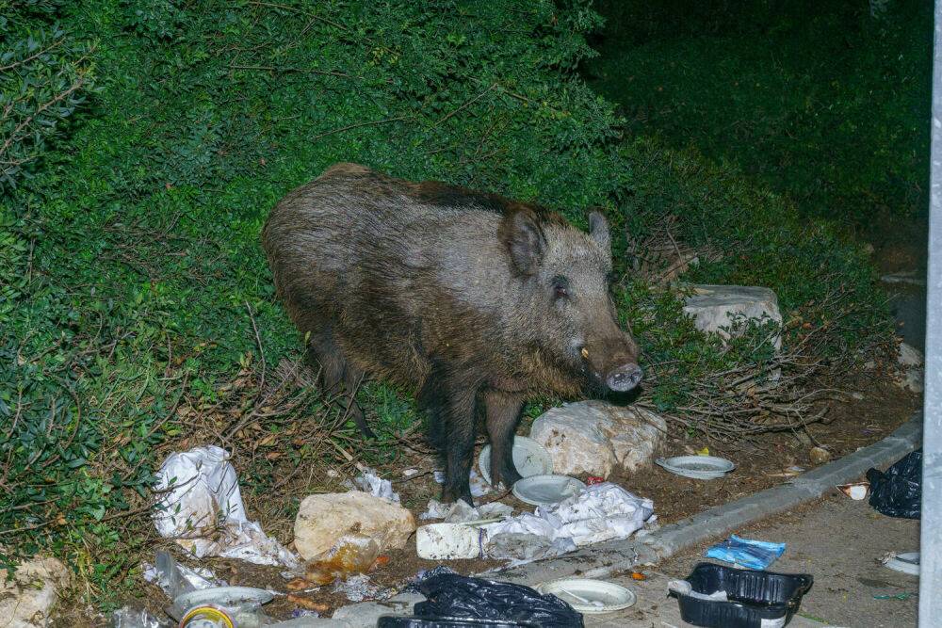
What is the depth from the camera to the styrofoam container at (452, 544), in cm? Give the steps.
Edge pixels: (415, 541), (481, 541)
Actual size parallel to the image plane ~ 34.1 cm
Apparent size = 481 - 415 = 66 px
Focal length ~ 1010 px
Depth = focal length * actual size / apparent size = 1010 * 34.1 / 66 = 521.8 cm
